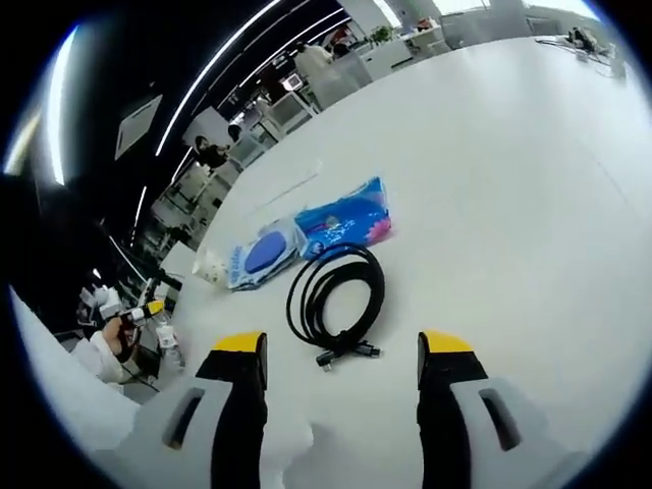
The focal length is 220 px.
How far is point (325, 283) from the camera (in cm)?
25.2
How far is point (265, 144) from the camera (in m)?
2.99
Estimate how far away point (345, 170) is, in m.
0.39
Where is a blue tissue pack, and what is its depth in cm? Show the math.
Pixel: (357, 219)
Edges: (301, 244), (386, 205)
Apparent span = sqrt((386 - 301)**2 + (244 - 205)**2) = 94 px
True span ~ 12.5 cm
Distance = focal length * true span / apparent span = 220 * 12.5 / 94 = 29.3 cm
